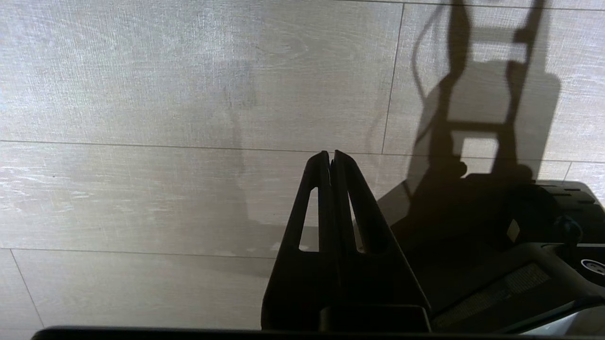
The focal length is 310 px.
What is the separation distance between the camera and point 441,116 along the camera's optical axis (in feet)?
1.402

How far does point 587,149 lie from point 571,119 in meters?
0.058

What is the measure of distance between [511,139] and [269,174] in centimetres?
35.4

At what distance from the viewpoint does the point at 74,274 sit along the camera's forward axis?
1.825 feet

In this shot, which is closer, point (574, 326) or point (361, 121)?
point (574, 326)

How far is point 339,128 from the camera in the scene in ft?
1.430

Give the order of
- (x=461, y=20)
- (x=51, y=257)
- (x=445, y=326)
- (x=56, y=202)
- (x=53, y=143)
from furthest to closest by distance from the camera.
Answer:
(x=51, y=257) > (x=56, y=202) > (x=53, y=143) > (x=461, y=20) > (x=445, y=326)

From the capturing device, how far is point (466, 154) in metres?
0.449

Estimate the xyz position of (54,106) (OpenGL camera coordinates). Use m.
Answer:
(-0.353, 0.092, -0.429)

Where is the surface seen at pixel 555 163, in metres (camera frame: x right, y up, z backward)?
(0.371, 0.013, -0.453)

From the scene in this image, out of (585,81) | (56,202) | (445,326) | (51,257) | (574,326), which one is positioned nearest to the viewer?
(574,326)

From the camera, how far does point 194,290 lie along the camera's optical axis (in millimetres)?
566

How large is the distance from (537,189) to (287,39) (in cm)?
38.6

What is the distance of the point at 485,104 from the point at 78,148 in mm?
589

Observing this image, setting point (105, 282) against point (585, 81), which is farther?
point (105, 282)

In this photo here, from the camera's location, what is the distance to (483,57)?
0.395 m

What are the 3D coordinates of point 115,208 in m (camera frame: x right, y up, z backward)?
(-0.306, -0.060, -0.495)

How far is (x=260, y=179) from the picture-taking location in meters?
0.469

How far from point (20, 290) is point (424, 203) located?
0.751m

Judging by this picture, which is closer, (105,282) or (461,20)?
(461,20)

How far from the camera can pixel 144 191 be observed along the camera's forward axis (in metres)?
0.481

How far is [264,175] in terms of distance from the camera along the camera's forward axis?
46.6cm

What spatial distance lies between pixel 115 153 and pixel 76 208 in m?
0.133
